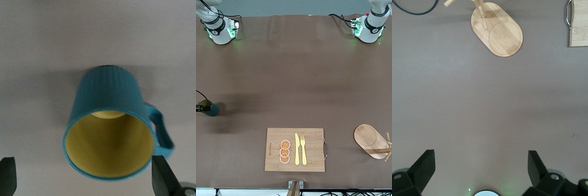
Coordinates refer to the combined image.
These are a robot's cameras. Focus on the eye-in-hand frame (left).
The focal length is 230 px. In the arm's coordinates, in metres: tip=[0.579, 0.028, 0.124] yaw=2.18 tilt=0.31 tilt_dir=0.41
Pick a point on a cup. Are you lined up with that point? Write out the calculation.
Cup: pixel (110, 122)
Where the gripper would land: (95, 82)
Gap right in the image ≈ 0.018 m
Gap up in the image ≈ -0.051 m
Image right, in the arm's axes = (cos(yaw), sin(yaw)) = (cos(2.18), sin(2.18)) = (-0.572, 0.820)
Image up, in the arm's axes = (-sin(yaw), cos(yaw)) = (-0.820, -0.572)
Move = gap right × image right + gap up × image up = 0.018 × (-0.572, 0.820) + (-0.051) × (-0.820, -0.572) = (0.032, 0.044) m
New position = tip + move = (0.579, 0.028) + (0.032, 0.044) = (0.611, 0.072) m
Length of the move = √(0.032² + 0.044²) = 0.054 m
Lined up (within 0.02 m)? 0.054 ≥ 0.02, so no
